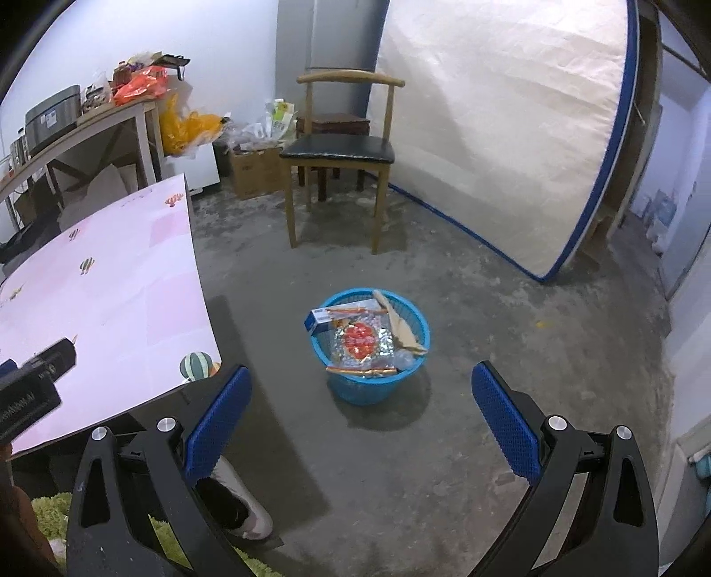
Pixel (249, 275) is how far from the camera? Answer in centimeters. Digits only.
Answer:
97.9
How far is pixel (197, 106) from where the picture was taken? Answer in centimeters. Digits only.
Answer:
143.1
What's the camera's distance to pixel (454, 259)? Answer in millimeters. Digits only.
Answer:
1145
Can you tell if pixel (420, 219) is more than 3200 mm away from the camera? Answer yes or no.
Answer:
No.
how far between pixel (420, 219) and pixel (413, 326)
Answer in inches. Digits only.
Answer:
35.1
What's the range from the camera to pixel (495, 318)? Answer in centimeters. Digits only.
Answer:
91.1
